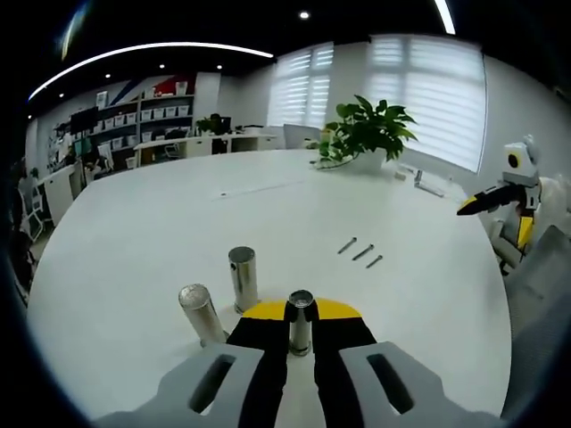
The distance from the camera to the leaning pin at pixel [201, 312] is nine centimetres.
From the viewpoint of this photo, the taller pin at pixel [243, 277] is thirteen centimetres away.
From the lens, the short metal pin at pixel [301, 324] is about ten centimetres away.
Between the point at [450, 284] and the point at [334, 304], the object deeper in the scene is the point at [450, 284].
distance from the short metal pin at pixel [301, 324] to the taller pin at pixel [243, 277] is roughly five centimetres
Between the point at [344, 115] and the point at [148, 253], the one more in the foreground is the point at [148, 253].
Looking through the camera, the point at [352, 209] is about forty centimetres away.
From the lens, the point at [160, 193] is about thirty-seven centimetres away.
